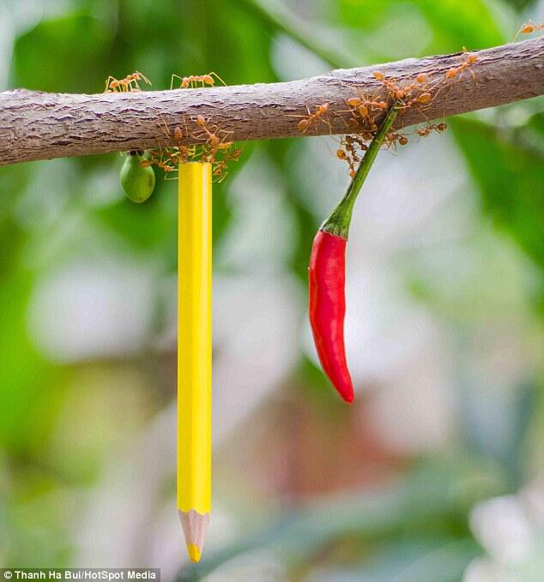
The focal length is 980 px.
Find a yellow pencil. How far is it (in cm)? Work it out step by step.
Pixel: (195, 354)
Edges: (195, 162), (195, 560)
Size in the image = 560 − 162 = 398 px
Actual size ≈ 8.6 cm
Distance from the camera = focal length × actual size ÷ size in the image = 980 × 8.6 ÷ 398 = 21.2 cm
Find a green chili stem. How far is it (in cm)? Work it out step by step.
Pixel: (357, 183)
Edges: (333, 232), (395, 104)
Size in the image = √((395 − 333)² + (232 − 104)²) = 142 px
Actual size ≈ 3.0 cm
Distance from the camera = focal length × actual size ÷ size in the image = 980 × 3.0 ÷ 142 = 20.7 cm
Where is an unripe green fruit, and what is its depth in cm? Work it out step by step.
Pixel: (136, 178)
Edges: (130, 152), (142, 201)
Size in the image = √((142 − 130)² + (201 − 152)²) = 50 px
Actual size ≈ 1.2 cm
Distance from the camera = focal length × actual size ÷ size in the image = 980 × 1.2 ÷ 50 = 23.5 cm
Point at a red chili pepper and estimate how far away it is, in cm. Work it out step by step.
Pixel: (336, 273)
Edges: (336, 389), (390, 109)
Size in the image = √((390 − 336)² + (389 − 109)²) = 285 px
Actual size ≈ 6.2 cm
Distance from the camera = focal length × actual size ÷ size in the image = 980 × 6.2 ÷ 285 = 21.3 cm
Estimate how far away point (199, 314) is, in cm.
21.4
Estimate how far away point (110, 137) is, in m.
0.206
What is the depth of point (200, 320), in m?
0.214
